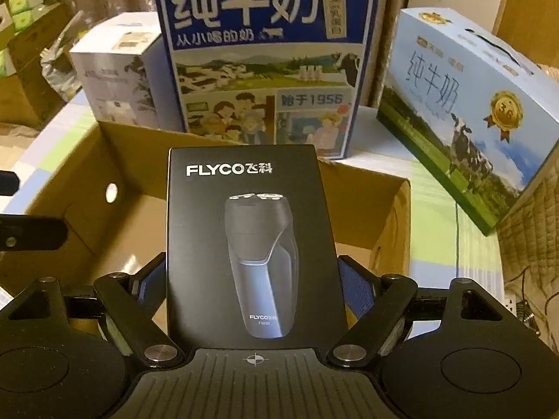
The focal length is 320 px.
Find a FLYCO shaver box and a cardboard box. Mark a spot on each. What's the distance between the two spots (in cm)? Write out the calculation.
FLYCO shaver box: pixel (254, 274), depth ≈ 12.2 cm
Cardboard box: pixel (474, 109), depth ≈ 32.0 cm
Gap in the image plane ≈ 29.6 cm
Depth gap = 32.0 - 12.2 = 19.8 cm
Total distance = sqrt(gap in the image plane^2 + depth gap^2) = sqrt(29.6^2 + 19.8^2) = 35.6 cm
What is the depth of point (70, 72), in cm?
97.9
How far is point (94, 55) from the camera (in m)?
0.352
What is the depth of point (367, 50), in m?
0.323
